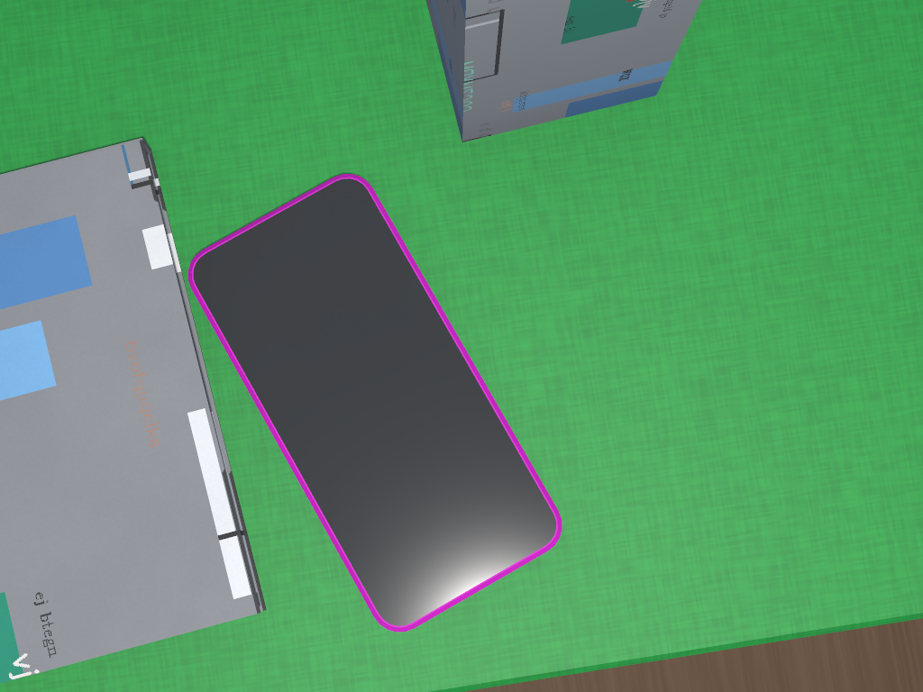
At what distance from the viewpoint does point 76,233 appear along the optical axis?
0.482 metres

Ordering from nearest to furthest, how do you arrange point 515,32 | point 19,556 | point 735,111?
point 515,32 < point 19,556 < point 735,111

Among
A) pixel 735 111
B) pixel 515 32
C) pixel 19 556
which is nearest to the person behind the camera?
pixel 515 32

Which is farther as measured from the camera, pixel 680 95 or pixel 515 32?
pixel 680 95

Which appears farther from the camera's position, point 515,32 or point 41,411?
point 41,411

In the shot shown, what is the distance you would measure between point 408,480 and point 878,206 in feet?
0.603

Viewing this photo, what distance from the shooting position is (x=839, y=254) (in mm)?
498

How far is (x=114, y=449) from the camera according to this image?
0.474 metres

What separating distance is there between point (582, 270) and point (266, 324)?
107mm

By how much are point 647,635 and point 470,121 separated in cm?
17.7

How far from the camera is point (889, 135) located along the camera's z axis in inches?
19.81

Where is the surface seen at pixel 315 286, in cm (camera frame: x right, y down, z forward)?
(-4.8, -2.0, 48.8)

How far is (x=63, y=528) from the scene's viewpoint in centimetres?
47.1

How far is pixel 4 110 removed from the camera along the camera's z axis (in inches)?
19.78

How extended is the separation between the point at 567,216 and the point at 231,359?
122mm

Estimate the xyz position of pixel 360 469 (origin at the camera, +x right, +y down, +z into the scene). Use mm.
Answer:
(-33, 40, 481)

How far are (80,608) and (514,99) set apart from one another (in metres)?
0.211

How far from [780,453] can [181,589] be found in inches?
7.88

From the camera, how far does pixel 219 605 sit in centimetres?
46.8

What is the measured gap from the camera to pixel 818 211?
0.500m

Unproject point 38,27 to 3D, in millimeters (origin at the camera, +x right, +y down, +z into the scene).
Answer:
(-145, -109, 506)

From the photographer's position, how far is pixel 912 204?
50.1 cm
